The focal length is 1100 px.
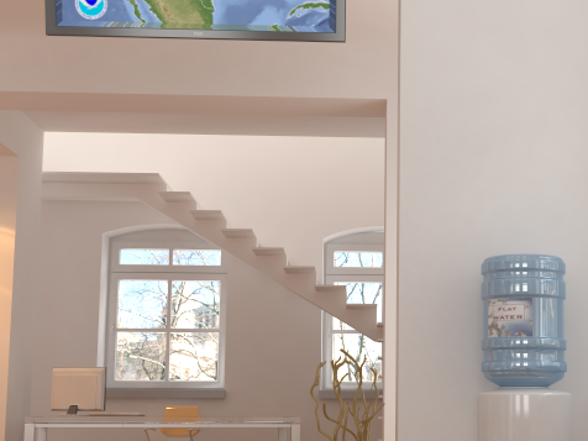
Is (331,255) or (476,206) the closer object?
(476,206)

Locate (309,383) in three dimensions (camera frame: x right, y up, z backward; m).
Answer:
(0.16, -1.69, -11.36)

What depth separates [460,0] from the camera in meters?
5.29

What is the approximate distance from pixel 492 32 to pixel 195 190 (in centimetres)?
683

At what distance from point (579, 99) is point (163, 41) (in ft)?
11.9

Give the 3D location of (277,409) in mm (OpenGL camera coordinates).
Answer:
(-169, -1952, -11332)

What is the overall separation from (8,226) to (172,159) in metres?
2.43

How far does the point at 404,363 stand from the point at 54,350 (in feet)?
23.7

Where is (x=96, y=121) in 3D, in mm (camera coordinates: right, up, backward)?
(-1765, 888, -10249)

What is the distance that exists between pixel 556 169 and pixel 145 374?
30.3 feet

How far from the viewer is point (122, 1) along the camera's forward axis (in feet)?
17.3

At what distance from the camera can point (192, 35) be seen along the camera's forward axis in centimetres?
525

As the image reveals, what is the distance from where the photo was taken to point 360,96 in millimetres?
7761

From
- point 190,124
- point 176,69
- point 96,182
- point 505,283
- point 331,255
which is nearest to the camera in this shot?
point 505,283

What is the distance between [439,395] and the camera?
497 centimetres

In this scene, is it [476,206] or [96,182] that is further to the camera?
[96,182]

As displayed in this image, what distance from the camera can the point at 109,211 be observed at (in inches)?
464

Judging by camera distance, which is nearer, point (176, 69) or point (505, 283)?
point (505, 283)

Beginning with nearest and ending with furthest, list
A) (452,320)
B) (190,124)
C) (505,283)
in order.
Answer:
(505,283) < (452,320) < (190,124)

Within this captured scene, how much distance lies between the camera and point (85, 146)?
1191cm

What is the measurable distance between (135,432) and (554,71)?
7.39 m

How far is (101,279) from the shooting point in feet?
38.5

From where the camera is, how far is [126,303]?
13727 mm
